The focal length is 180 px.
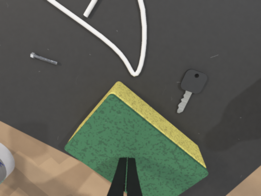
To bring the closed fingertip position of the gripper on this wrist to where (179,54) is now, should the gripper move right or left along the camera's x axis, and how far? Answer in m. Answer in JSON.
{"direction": "right", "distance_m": 0.047}

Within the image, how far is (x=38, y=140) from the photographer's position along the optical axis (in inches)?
8.60

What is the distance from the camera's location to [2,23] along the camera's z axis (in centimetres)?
16.8

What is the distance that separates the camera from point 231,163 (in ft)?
0.654

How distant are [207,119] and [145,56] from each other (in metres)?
0.091

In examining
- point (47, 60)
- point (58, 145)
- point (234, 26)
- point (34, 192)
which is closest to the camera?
point (234, 26)

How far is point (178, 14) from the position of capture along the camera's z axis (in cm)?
15.0

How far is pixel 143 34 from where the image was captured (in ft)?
0.509

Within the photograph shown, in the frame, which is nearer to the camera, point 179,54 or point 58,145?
point 179,54

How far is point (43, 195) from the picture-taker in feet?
0.835

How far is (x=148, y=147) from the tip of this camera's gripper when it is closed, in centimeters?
2.1

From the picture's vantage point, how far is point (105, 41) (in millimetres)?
160

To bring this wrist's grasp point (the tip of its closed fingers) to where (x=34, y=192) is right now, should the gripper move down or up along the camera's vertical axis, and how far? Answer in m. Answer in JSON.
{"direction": "down", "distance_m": 0.080}

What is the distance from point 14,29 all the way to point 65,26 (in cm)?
5.0

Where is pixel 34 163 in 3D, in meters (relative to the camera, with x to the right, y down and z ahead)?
(-0.124, 0.085, 0.233)

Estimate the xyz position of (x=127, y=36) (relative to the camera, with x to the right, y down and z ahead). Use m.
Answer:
(-0.002, -0.054, 0.161)

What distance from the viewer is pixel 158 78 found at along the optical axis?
0.172 metres

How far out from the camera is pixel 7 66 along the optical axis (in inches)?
7.23

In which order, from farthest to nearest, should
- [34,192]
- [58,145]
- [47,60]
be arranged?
[34,192], [58,145], [47,60]

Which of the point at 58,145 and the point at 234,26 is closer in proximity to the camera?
the point at 234,26

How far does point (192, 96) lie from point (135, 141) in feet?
0.234

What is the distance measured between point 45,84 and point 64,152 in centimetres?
8.6

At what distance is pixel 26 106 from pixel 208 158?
21.0 cm

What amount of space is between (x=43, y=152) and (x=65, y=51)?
0.133m

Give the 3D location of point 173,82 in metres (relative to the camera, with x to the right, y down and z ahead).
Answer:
(0.041, -0.014, 0.172)

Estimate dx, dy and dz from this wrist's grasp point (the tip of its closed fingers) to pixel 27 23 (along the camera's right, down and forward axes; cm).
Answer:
(-9.1, -12.1, 1.3)
